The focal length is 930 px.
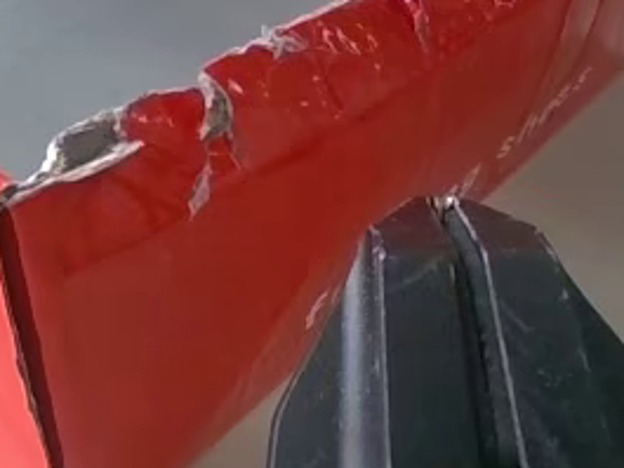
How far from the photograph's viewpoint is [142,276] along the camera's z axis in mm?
127

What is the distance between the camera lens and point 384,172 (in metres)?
0.17

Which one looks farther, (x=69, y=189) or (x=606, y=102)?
(x=606, y=102)

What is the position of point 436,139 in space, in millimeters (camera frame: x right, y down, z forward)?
(24, -18, 176)

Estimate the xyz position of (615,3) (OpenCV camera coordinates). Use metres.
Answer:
(0.074, -0.056, 0.220)

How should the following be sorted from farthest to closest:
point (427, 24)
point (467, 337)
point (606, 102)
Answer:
point (606, 102) → point (427, 24) → point (467, 337)

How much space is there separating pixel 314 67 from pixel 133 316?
45 mm

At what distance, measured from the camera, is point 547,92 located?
0.700 ft

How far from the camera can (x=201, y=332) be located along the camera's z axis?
0.481 feet

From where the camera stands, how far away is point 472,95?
6.97 inches

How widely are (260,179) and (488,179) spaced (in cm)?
8.8

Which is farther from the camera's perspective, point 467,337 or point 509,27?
point 509,27

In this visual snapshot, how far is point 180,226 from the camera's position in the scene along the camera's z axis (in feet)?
0.42

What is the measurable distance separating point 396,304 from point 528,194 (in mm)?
151

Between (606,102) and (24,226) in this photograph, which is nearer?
(24,226)

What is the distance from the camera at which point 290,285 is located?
0.531ft

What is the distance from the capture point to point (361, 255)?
84 millimetres

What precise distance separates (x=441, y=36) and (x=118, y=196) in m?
0.07

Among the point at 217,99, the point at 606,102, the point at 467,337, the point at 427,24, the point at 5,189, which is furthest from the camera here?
the point at 606,102

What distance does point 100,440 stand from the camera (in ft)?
0.45

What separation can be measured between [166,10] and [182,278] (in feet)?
0.45

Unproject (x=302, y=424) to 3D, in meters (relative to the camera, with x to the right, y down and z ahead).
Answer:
(-0.001, 0.014, 0.069)

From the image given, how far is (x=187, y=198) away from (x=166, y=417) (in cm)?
4.1
